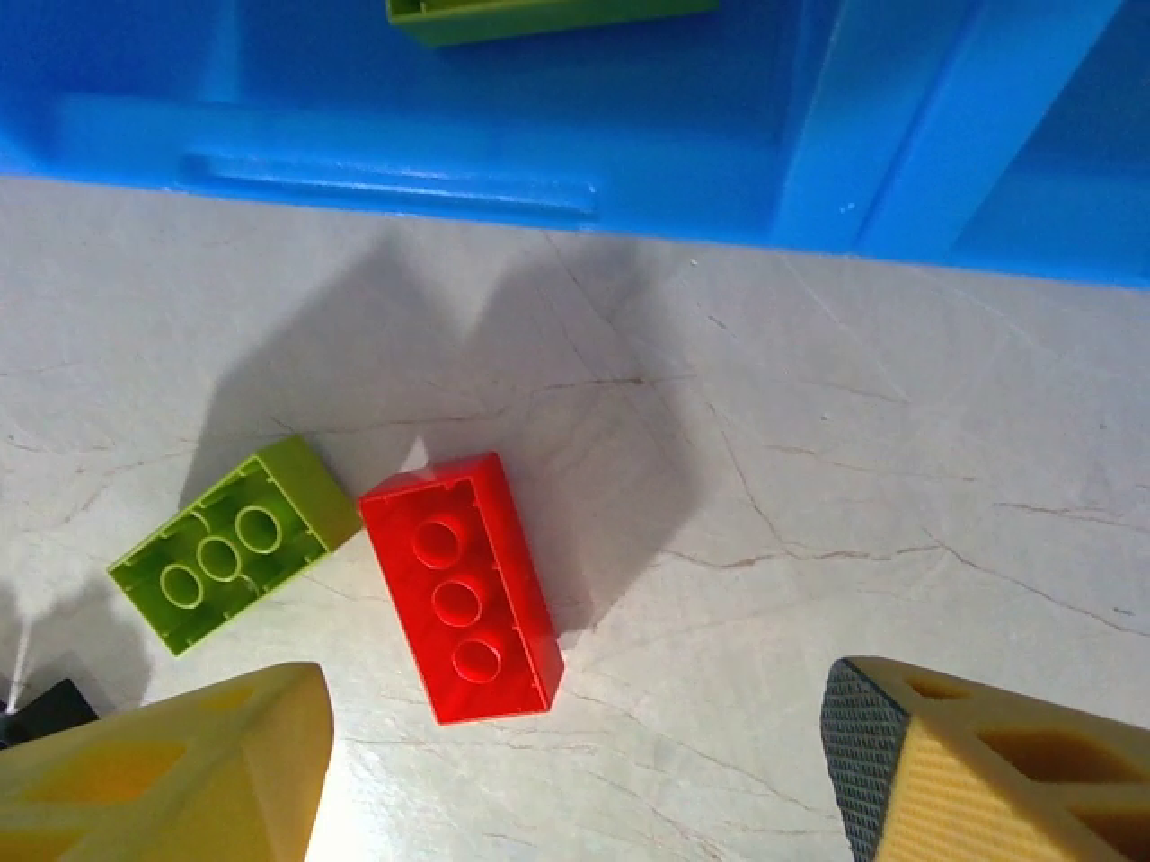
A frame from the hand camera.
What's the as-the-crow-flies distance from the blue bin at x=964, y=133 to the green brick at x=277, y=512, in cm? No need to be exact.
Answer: Approx. 16 cm.
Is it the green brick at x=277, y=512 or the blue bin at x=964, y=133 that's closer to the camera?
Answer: The blue bin.
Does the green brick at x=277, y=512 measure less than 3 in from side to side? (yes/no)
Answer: Yes.
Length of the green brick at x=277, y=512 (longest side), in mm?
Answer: Approx. 66 mm.
